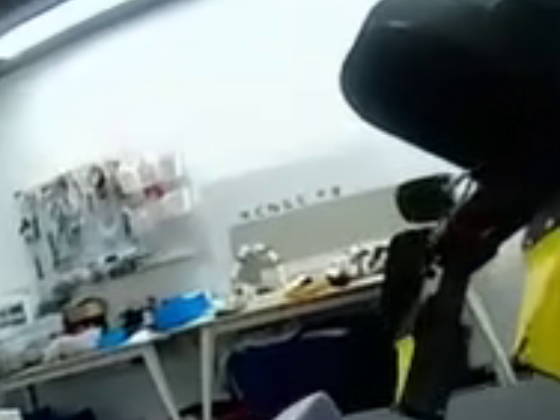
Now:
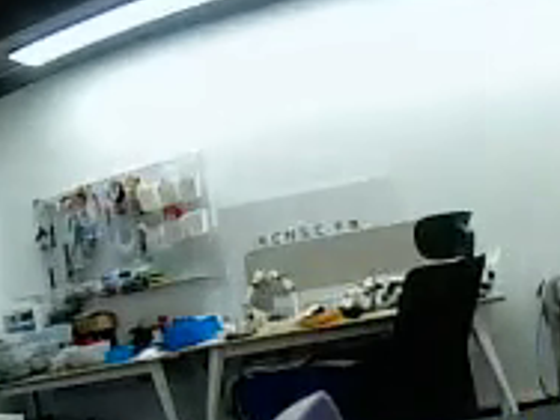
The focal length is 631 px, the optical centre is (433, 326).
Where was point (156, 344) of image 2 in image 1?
[146, 326]
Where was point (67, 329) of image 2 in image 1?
[57, 318]
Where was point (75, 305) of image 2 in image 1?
[64, 294]
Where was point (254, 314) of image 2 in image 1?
[242, 288]
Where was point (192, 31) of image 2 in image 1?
[161, 10]
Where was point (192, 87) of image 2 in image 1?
[165, 67]
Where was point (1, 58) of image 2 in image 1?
out of view
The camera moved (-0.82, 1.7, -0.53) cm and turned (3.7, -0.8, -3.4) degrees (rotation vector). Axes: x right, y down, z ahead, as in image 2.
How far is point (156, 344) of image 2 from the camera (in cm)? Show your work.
In image 1: (146, 326)
Lens distortion: too large to triangulate
Depth ≈ 286.0 cm
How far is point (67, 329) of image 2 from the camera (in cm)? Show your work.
In image 1: (57, 318)
Lens distortion: too large to triangulate
Depth ≈ 299.4 cm
